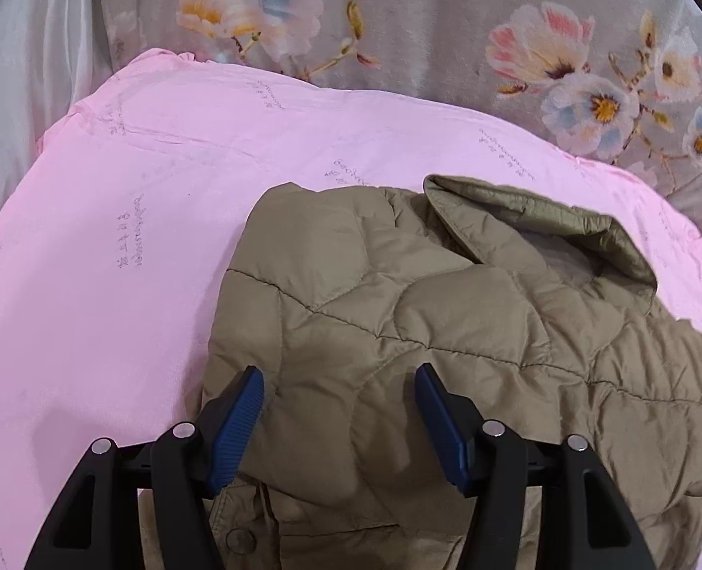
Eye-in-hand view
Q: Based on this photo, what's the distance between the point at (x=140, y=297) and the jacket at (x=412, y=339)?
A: Approximately 166mm.
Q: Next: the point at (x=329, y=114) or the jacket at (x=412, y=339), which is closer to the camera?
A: The jacket at (x=412, y=339).
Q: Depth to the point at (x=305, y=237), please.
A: Approximately 163mm.
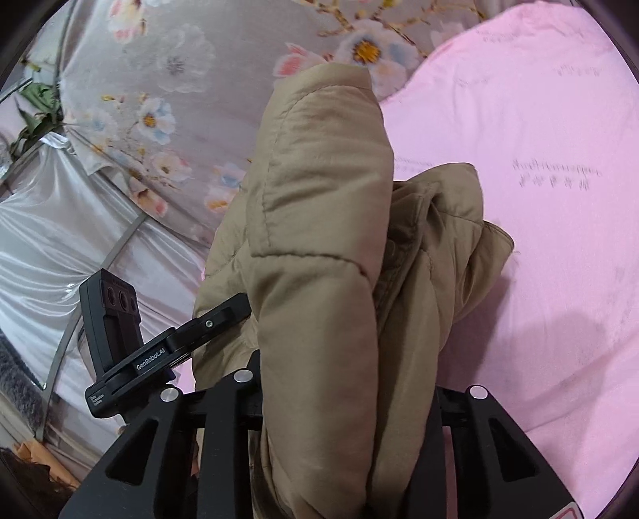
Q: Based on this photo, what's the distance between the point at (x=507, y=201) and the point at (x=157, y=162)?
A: Approximately 950mm.
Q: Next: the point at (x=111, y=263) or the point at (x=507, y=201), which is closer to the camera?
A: The point at (x=507, y=201).
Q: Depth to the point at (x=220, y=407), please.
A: Approximately 62mm.
